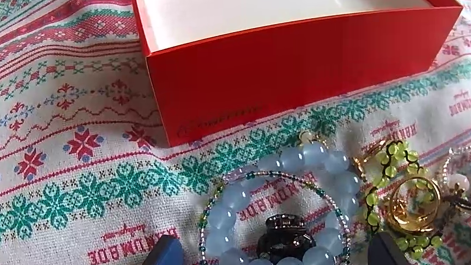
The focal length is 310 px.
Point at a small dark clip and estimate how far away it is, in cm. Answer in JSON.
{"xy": [284, 241], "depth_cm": 11.9}
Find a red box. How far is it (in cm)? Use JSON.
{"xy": [299, 36], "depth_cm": 12.0}
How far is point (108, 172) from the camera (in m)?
0.117
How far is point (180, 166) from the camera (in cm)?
14.1
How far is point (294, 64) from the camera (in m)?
0.134
